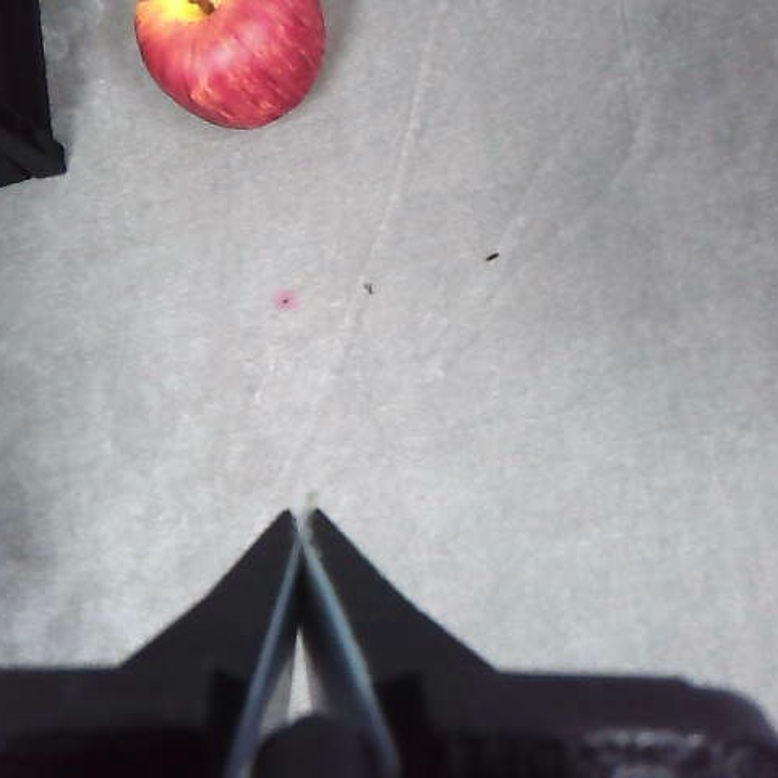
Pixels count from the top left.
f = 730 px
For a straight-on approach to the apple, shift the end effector 2.4 centimetres left and 8.7 centimetres up.
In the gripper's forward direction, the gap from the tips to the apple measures 18.3 centimetres.
